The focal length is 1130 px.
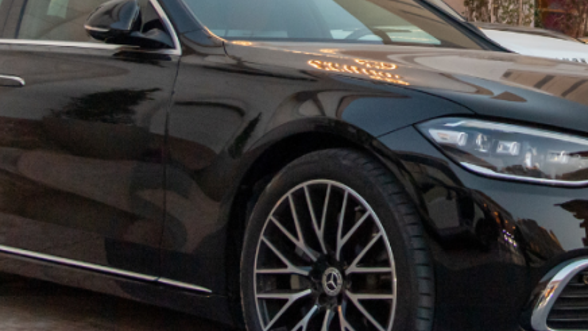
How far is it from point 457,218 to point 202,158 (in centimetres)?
93

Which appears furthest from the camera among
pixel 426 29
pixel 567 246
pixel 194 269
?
pixel 426 29

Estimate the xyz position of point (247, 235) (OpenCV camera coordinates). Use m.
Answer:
(-0.13, 0.21, 3.41)

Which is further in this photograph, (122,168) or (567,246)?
(122,168)

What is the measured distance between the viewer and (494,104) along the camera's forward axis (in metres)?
3.05

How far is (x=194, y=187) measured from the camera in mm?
3552

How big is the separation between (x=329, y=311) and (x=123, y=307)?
1.80m

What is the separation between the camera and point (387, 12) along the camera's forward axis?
4.21 meters

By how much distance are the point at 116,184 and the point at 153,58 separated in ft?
1.39

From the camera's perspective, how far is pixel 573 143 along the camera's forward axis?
297cm

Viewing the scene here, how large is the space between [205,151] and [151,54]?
0.46 m

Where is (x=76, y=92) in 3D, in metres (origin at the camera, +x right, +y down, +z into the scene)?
(-0.73, -0.25, 3.95)

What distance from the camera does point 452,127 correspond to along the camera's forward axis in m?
3.02

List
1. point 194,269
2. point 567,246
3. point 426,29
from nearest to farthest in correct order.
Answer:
point 567,246 → point 194,269 → point 426,29

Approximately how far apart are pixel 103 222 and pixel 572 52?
20.8 ft

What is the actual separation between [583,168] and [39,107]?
1990 mm

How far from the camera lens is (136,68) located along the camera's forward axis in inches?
150

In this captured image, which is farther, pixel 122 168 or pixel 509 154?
pixel 122 168

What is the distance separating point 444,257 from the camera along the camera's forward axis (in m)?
2.98

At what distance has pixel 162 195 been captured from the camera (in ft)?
12.0

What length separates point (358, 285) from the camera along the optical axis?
3.19 meters

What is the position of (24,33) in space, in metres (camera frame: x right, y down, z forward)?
(-0.99, -0.49, 4.32)

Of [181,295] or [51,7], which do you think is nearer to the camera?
[181,295]
